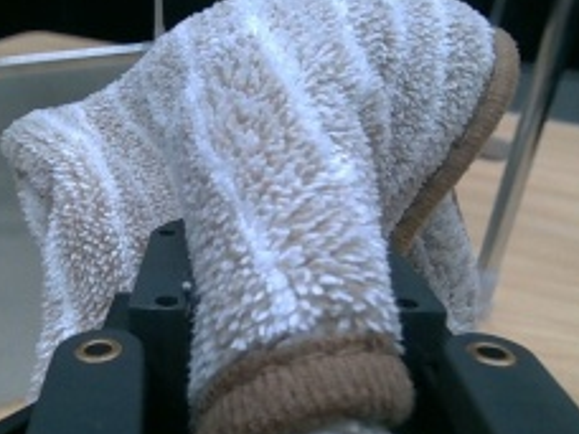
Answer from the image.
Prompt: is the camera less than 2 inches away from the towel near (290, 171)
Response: No

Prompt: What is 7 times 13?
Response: 7 times 13 is 91.

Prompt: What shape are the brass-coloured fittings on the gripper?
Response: round, ring-like

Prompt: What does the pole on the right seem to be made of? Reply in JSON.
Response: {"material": "metal"}

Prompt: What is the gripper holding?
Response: a striped terry cloth

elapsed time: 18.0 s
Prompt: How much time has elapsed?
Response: 18.0 s have elapsed.

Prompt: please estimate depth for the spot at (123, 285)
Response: Somewhere near 4.2 inches.

